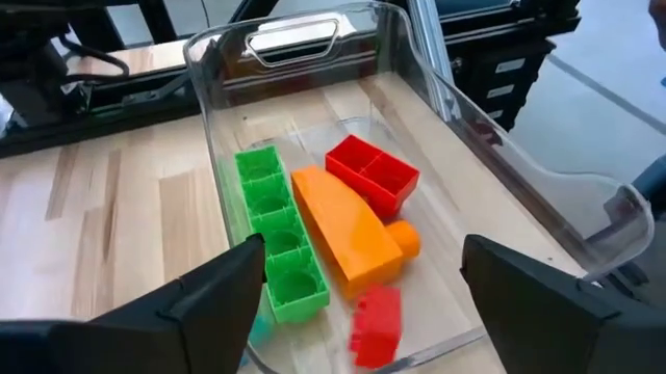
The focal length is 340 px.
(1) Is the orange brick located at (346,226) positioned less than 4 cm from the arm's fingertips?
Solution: No.
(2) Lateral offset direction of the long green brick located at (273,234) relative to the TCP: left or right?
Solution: Left.
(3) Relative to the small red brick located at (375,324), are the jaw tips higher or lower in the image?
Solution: Higher.
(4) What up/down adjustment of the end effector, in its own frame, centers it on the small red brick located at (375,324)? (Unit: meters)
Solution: Down by 0.070 m.
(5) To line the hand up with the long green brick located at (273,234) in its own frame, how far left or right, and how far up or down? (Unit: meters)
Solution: Left by 0.050 m / down by 0.042 m.
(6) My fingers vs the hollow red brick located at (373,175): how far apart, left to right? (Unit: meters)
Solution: Right by 0.016 m.
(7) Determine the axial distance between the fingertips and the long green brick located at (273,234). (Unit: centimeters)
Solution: Around 9.2 cm.
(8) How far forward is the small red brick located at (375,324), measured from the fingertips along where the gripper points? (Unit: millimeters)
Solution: Around 44 mm.
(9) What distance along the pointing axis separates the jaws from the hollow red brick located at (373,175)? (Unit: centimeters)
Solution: Around 13.3 cm.
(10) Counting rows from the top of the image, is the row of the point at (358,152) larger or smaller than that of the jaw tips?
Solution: Smaller.
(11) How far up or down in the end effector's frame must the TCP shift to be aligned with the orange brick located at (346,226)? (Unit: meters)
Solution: Down by 0.039 m.
